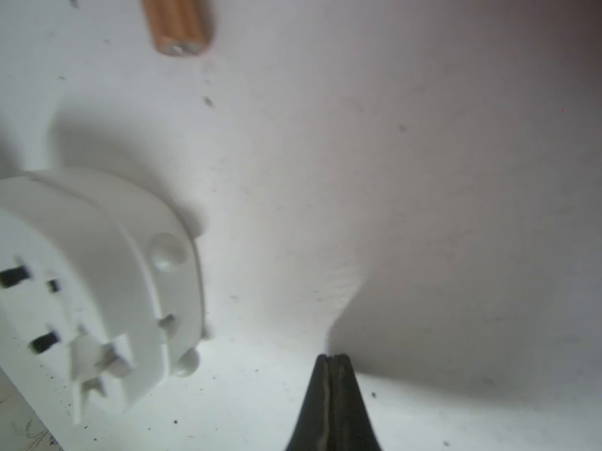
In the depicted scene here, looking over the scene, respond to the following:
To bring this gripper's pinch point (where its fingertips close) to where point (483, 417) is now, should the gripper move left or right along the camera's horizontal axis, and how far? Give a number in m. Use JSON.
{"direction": "right", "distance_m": 0.052}

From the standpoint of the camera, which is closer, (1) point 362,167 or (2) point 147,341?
(1) point 362,167

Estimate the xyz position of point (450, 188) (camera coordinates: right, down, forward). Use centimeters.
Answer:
(4.0, -0.9, 6.4)

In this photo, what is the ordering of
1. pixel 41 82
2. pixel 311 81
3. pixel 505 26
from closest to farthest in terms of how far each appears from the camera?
pixel 505 26 < pixel 311 81 < pixel 41 82

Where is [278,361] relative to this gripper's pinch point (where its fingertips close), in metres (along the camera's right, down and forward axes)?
(-0.021, 0.010, 0.026)

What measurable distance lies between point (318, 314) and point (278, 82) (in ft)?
0.251

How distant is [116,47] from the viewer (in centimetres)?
10.0

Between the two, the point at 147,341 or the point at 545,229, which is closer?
the point at 545,229

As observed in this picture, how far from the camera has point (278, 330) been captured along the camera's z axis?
0.113 meters

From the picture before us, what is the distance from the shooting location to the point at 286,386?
12.5 centimetres

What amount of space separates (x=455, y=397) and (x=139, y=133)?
151mm

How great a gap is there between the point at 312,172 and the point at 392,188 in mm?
25

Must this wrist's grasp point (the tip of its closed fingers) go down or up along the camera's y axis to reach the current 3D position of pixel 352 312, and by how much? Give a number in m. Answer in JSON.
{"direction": "up", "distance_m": 0.020}

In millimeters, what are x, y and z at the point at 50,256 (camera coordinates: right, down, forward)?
(-77, 9, 88)

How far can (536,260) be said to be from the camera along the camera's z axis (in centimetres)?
6.0

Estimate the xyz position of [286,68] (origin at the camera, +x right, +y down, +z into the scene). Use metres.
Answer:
(-0.004, -0.042, 0.073)

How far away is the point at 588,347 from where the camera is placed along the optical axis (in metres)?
0.061

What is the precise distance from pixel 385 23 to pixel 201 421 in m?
0.229

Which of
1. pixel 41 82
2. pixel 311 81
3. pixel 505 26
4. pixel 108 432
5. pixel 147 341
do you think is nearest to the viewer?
pixel 505 26

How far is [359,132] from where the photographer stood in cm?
7.0

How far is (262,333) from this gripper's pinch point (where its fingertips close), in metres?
0.037

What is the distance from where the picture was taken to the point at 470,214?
64mm

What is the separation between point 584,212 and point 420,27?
56 mm

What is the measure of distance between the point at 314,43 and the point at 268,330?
104mm

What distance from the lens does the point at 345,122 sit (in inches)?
2.77

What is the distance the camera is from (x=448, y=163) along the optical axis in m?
0.062
